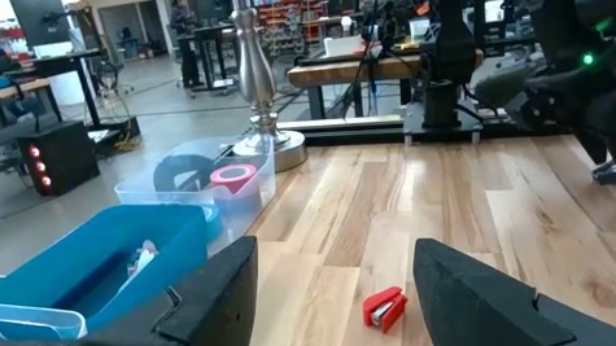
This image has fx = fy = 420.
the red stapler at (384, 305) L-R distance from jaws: 0.06 m to the right.
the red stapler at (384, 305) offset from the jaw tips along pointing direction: 0.20 m.
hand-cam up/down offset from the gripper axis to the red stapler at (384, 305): 0.15 m down.
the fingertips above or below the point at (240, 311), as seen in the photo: Above.
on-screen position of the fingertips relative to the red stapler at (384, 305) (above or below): Above.
